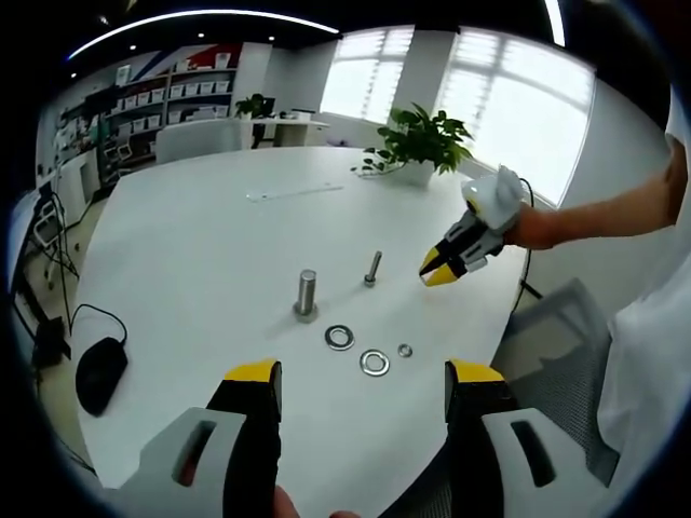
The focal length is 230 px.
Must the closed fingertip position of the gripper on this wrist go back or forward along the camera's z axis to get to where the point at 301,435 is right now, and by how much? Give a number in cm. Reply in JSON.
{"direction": "forward", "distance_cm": 5.2}

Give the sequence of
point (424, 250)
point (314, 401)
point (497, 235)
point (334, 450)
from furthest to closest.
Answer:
point (424, 250) > point (497, 235) > point (314, 401) > point (334, 450)

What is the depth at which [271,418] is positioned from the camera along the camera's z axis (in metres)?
0.07

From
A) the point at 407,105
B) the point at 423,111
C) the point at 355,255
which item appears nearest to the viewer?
the point at 355,255

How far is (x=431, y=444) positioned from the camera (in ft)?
0.59

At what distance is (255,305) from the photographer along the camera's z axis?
27.7cm

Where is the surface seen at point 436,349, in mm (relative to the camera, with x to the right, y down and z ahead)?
(108, 119, 289)

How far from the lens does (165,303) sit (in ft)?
0.75

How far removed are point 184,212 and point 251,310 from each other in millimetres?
347

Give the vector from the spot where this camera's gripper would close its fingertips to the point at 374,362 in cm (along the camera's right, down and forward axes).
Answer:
(1.4, 5.9, 14.0)

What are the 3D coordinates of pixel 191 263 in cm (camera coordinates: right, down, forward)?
(-27.2, 0.0, 29.8)

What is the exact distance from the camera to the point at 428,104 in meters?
2.19

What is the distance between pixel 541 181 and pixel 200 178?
2672mm

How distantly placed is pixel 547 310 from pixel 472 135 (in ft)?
8.06

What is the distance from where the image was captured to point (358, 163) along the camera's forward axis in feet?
3.46

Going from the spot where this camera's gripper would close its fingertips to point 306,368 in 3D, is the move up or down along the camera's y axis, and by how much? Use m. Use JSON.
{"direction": "down", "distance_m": 0.057}

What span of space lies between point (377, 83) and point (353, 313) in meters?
3.57

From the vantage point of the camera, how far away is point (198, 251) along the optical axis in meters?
0.32

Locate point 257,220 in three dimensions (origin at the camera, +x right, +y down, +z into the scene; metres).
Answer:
(-0.213, -0.090, 0.441)

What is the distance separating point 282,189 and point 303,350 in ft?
1.60

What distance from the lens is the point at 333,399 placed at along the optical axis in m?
0.21

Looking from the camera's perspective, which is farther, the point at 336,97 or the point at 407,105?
the point at 336,97

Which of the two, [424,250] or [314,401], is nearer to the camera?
[314,401]

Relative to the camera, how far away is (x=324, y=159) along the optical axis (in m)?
0.98

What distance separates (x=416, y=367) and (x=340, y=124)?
12.856ft

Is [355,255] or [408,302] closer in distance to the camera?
[408,302]

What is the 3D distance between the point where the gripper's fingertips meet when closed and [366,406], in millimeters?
131
